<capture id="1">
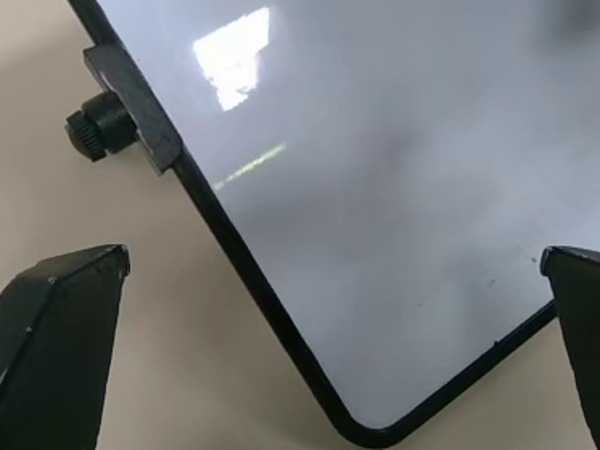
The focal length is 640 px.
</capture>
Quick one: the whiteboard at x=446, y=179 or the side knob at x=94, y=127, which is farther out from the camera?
The whiteboard.
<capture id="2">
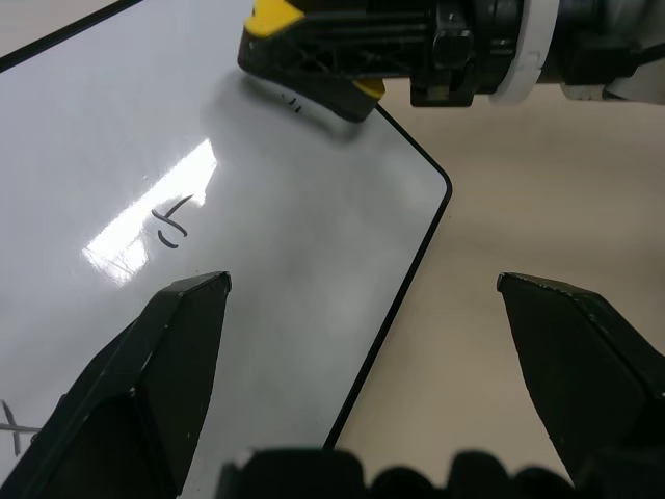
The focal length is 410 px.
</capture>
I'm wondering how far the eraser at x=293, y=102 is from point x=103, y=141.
9.6 cm.
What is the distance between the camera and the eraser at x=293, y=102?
21.7 cm.
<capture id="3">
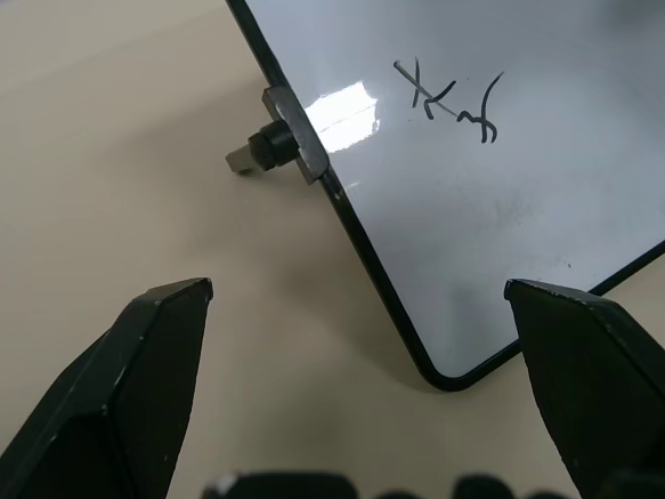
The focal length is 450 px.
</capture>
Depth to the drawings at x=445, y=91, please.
16.0 cm.
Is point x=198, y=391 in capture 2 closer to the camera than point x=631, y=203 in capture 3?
Yes.
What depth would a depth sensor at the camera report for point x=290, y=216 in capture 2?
19.6 cm.
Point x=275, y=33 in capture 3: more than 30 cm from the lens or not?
No.
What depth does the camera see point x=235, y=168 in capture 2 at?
18.8 cm.
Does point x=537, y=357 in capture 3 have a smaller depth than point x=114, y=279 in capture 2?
Yes.
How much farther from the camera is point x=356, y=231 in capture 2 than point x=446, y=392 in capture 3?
5.4 cm.
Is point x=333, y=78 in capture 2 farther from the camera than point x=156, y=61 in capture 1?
Yes.
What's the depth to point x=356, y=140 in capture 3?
15.3 cm.
